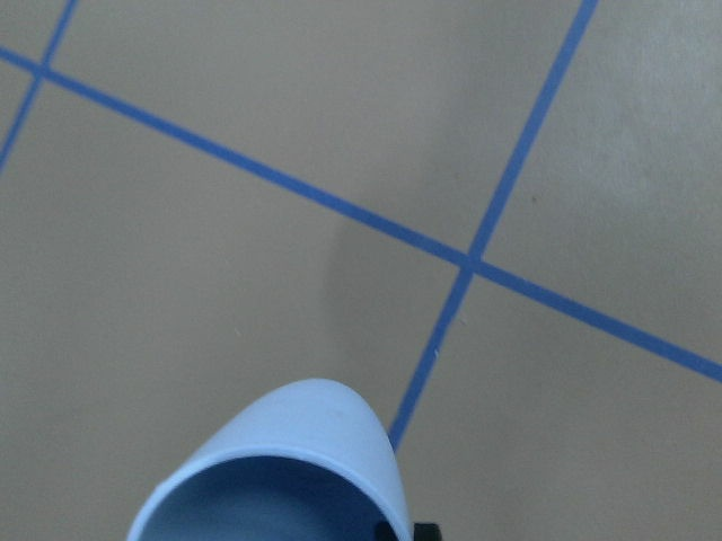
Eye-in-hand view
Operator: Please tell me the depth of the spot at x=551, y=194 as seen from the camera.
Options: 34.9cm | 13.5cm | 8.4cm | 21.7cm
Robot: 34.9cm
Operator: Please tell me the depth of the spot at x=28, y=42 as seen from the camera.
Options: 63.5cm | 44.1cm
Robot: 44.1cm
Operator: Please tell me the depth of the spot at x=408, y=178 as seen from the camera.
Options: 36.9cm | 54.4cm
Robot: 36.9cm
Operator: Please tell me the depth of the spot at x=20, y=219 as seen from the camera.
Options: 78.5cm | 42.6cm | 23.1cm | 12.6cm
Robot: 42.6cm
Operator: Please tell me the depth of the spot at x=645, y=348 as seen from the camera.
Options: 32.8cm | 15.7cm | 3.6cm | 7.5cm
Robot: 32.8cm
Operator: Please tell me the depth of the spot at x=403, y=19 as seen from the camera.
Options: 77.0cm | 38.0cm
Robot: 38.0cm
